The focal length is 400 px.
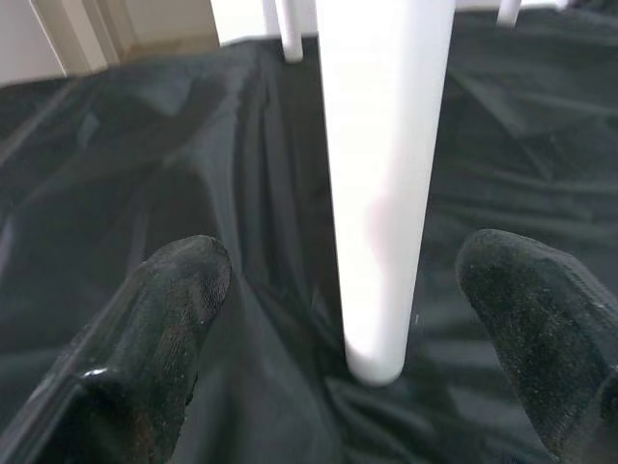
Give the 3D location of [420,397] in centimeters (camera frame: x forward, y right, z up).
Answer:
(17.5, 4.8, -7.5)

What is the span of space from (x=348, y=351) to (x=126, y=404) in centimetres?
12.4

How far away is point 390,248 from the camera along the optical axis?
0.132 meters

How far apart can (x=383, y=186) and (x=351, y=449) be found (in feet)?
0.359

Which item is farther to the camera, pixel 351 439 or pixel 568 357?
pixel 351 439

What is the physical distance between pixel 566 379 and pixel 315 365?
0.131m

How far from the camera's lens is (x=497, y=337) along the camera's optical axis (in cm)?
8.6

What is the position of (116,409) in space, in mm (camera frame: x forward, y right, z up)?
(57, -29, -26)

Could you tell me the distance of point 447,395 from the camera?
176 mm

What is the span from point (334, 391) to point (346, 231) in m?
0.083

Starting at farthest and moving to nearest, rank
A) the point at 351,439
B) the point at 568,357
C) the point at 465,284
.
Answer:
1. the point at 351,439
2. the point at 465,284
3. the point at 568,357

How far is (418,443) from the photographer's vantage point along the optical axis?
6.32 inches

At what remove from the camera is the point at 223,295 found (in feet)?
0.334

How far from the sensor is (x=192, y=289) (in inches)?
3.08

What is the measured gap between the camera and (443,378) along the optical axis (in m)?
0.181

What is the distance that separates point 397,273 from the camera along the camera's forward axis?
139 millimetres

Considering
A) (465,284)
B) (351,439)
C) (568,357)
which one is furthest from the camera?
(351,439)

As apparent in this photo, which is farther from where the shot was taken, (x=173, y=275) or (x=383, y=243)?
(x=383, y=243)

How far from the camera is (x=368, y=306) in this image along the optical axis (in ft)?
0.482

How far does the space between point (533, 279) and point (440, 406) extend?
12.0cm

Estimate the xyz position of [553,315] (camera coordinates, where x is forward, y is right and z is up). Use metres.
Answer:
(0.068, 0.042, -0.015)

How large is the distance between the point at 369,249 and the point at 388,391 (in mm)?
81

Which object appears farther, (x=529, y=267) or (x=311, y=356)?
(x=311, y=356)
